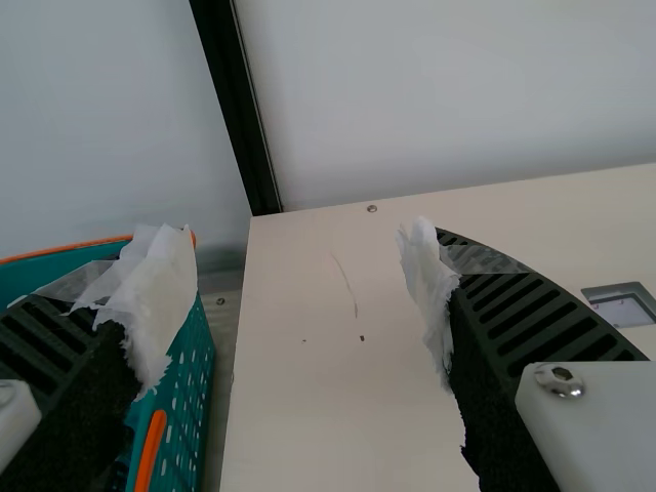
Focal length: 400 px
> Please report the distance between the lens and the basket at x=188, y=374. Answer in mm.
~429 millimetres
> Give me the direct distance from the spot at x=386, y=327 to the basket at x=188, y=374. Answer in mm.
~219 millimetres
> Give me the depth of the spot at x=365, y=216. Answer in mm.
~543 millimetres
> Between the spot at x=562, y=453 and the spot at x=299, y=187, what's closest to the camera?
the spot at x=562, y=453
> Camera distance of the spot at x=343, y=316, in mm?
~427 millimetres
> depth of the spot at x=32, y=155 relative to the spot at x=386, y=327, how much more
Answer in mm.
~132 millimetres
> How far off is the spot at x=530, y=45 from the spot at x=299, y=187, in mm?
~357 millimetres
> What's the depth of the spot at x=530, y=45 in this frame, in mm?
~493 millimetres
